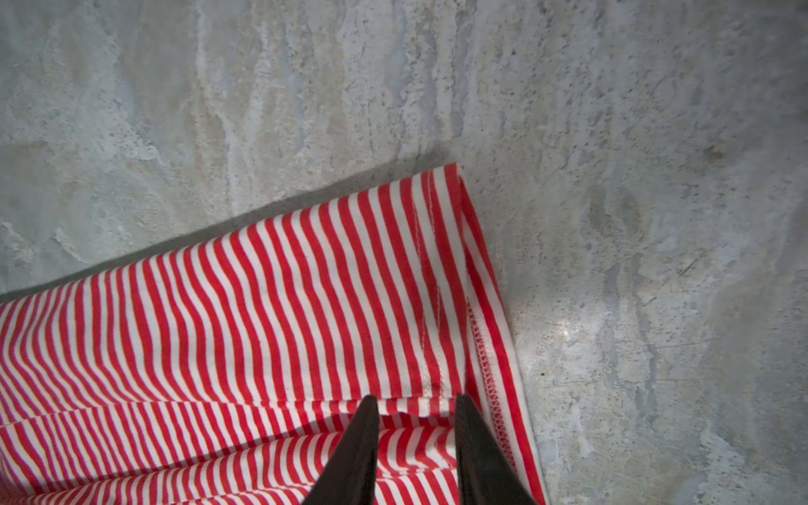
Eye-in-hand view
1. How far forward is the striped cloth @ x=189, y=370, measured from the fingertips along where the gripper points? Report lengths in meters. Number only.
0.047
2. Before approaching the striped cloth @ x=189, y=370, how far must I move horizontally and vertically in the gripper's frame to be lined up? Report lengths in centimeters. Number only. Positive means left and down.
[11.8, 3.4]
